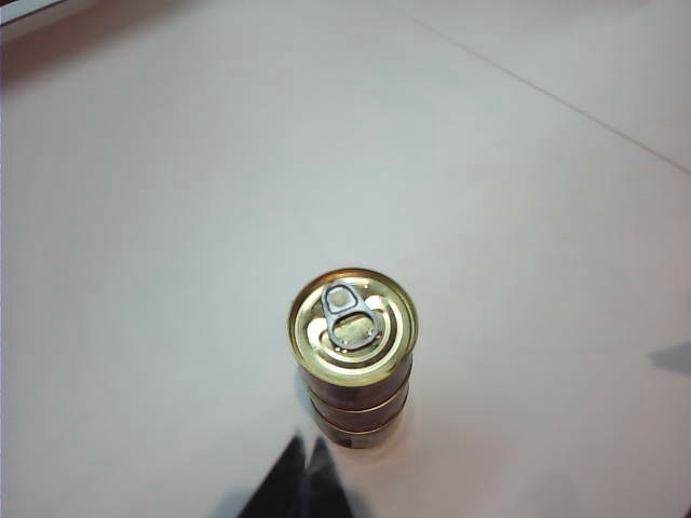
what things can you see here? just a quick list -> gold can, white surface, dark gripper tips
Please report the distance between the lens and point (376, 346). -> 7.6 in
Looking at this photo, what's the depth of point (503, 97)? -> 17.2 in
Distance of the point near (353, 328) from the lens? -> 7.8 in
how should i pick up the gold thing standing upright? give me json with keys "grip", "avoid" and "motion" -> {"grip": "around the sides", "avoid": "pulling on the ring tab", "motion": "lift straight up, keeping it upright"}
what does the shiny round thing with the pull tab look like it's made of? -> metal
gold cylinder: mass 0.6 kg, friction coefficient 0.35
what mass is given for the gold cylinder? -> the gold cylinder's mass is given as 0.6 kg.
